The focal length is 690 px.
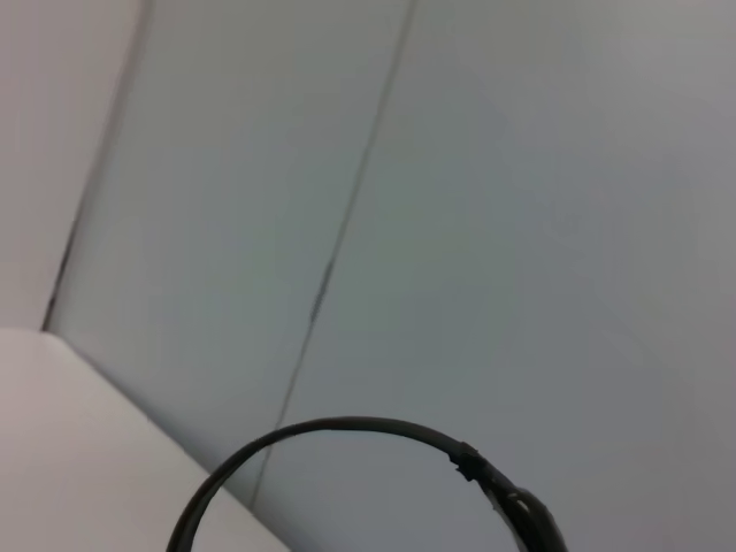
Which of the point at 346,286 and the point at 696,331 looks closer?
the point at 696,331

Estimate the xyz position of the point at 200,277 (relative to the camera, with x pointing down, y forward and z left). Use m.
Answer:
(0.000, 0.641, 0.161)

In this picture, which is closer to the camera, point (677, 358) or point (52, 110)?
point (677, 358)

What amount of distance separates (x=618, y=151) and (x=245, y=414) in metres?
0.357

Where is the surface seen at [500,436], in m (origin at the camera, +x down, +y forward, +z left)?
(0.096, 0.420, -0.075)

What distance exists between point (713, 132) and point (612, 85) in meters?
0.066

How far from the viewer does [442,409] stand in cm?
45.1

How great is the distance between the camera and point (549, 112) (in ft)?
1.403

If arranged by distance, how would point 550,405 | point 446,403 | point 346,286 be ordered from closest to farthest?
point 550,405, point 446,403, point 346,286

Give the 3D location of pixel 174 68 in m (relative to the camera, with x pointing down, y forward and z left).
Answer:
(-0.211, 0.708, 0.203)

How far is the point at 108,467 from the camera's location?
53.7cm

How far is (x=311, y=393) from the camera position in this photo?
1.748ft

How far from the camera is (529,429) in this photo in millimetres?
408

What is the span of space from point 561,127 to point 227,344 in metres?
0.338

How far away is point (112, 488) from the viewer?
1.662ft

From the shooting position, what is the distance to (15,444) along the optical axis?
1.704ft

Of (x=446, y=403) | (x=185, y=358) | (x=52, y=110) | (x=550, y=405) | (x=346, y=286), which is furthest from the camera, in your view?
(x=52, y=110)

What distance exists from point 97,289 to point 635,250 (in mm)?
578

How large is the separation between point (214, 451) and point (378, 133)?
302 mm

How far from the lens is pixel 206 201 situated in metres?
0.650

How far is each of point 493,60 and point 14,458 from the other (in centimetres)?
43.1

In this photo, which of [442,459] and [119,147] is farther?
[119,147]

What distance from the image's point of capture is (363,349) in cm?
50.3
